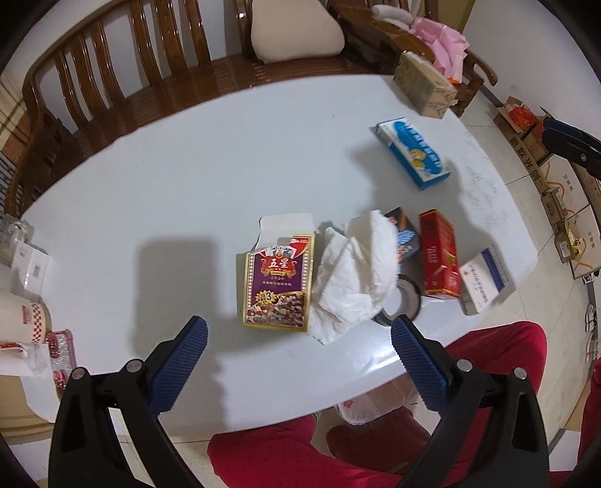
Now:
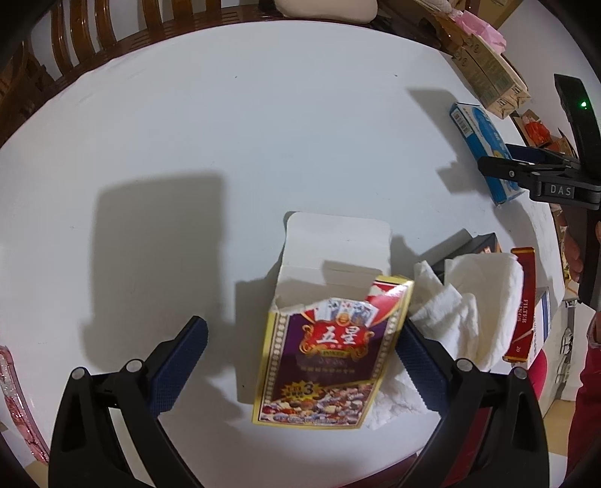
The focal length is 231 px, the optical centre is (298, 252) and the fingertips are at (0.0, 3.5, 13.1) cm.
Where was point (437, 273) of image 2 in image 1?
[341, 232]
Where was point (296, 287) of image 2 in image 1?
[262, 248]
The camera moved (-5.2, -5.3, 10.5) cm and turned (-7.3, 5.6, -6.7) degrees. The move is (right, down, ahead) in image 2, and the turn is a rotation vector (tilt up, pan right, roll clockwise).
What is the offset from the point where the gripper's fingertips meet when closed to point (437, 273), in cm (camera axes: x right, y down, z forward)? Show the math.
Same point in image 1: (341, 232)
Lens distortion: too large to triangulate
Depth ≈ 11.4 cm
Right of the camera ≈ 7.9 cm
Down from the camera ≈ 1.2 cm
Offset = (right, down, depth) - fingertips = (7.9, 1.2, 11.4) - (0.0, 3.5, 13.1) = (7.9, -2.3, -1.7) cm
Between the fingers? no
